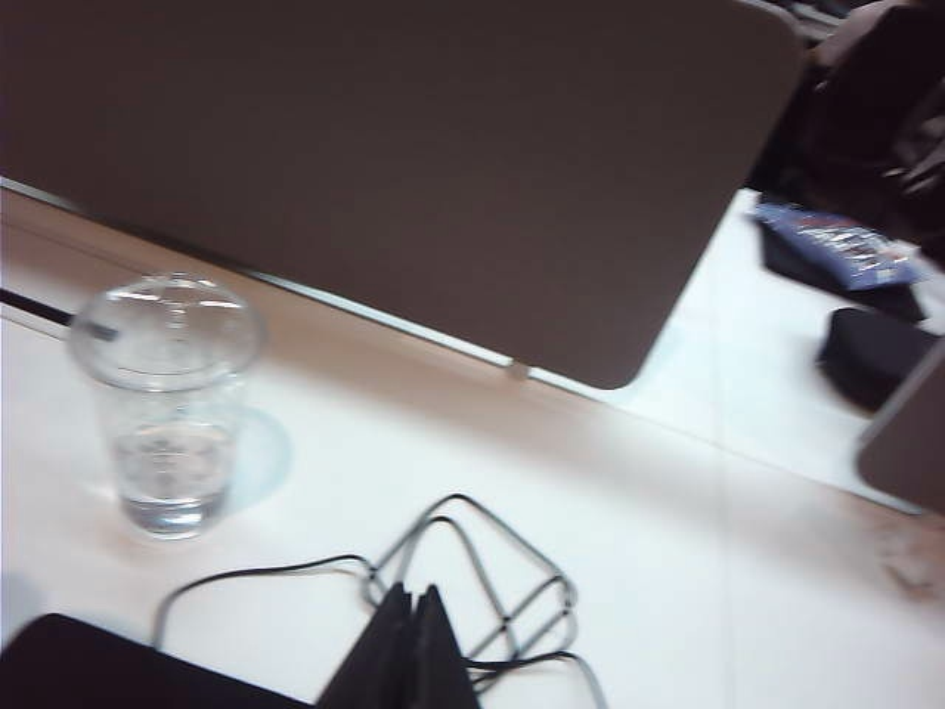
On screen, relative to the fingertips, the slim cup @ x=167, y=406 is higher.
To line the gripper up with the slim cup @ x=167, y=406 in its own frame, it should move 15.4 centimeters left and 12.0 centimeters down.
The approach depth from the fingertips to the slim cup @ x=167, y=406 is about 21.1 centimeters.
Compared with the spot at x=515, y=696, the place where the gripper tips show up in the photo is higher.
